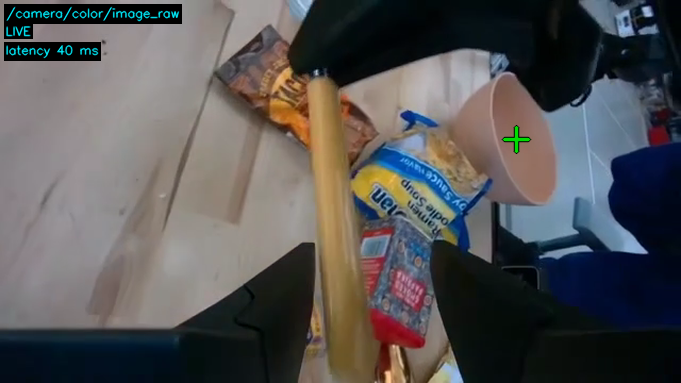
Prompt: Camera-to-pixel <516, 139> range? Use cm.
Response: 42.6 cm

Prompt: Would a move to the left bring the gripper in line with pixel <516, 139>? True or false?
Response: False

